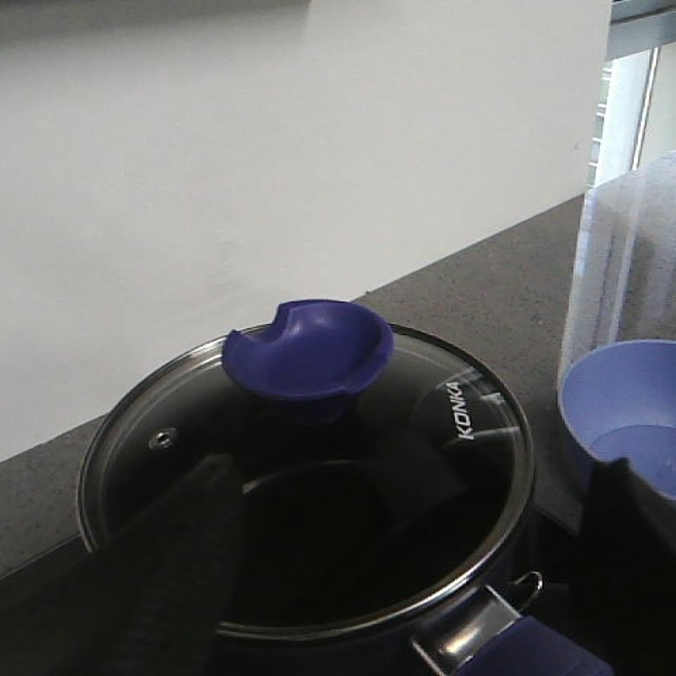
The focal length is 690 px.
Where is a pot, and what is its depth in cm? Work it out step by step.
Location: (442, 437)
Edge pixels: (79, 501), (531, 493)
Size in pixels = √((531 - 79)² + (501 - 493)²) = 452 px
Real size ≈ 15.4 cm
Depth = focal length × real size / size in pixels = 690 × 15.4 / 452 = 23.5 cm
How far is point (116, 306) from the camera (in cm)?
46.6
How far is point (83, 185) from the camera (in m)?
0.423
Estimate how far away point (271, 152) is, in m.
0.509
